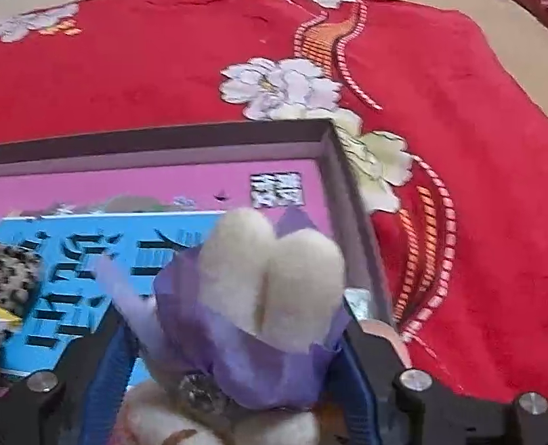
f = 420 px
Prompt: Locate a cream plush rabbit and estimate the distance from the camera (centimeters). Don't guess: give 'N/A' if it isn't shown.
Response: (271,282), 10 centimetres

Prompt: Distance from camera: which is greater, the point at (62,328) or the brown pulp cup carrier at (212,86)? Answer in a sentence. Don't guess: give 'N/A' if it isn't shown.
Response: N/A

